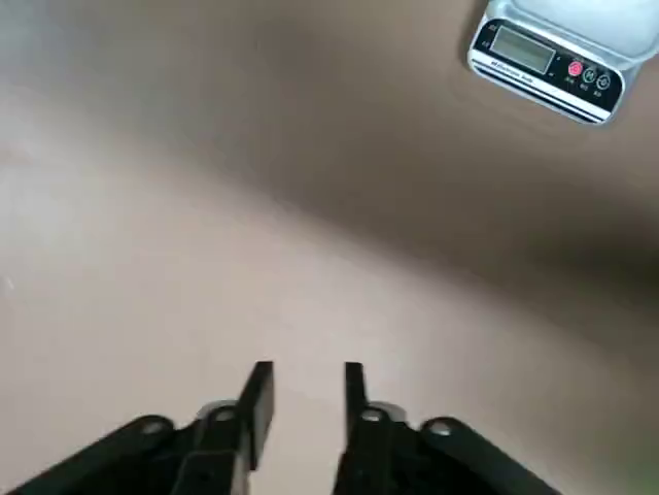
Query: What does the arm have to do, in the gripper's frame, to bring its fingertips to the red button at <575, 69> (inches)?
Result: The hand-frame displacement from the fingertips to the red button at <575, 69> is 8.7 in to the right, 7.4 in up and 8.9 in forward.
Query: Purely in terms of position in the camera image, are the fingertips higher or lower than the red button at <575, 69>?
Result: In the camera image, the fingertips appear lower than the red button at <575, 69>.
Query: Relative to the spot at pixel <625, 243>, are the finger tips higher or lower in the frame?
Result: In the frame, the finger tips appear lower than the spot at pixel <625, 243>.
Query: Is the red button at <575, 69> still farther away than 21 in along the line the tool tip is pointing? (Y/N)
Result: N
